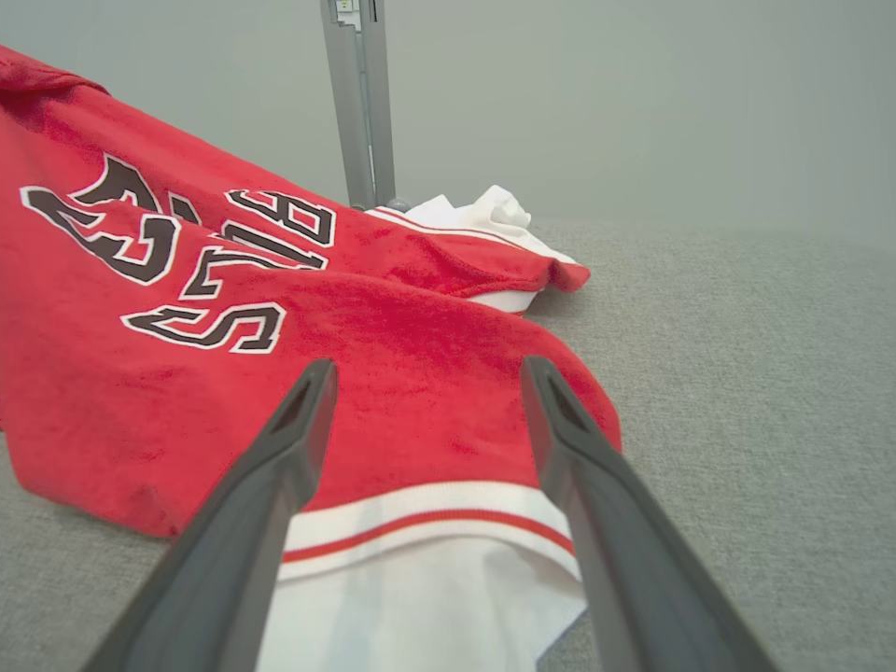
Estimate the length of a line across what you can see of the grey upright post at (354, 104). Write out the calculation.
Physical span ≈ 5.7 cm
Endpoints: (335, 107), (389, 101)
Apparent span = √((389 - 335)² + (107 - 101)²) = 54 px
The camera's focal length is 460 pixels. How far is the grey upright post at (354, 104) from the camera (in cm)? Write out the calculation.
Depth = focal length · physical span / apparent span = 460 · 5.7 / 54 = 48.6 cm
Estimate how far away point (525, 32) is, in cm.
42.6
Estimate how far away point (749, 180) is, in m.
0.484
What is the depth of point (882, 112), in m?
0.427
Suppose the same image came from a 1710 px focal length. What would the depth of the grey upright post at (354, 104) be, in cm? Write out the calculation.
Depth = focal length · physical span / apparent span = 1710 · 5.7 / 54 = 180.5 cm
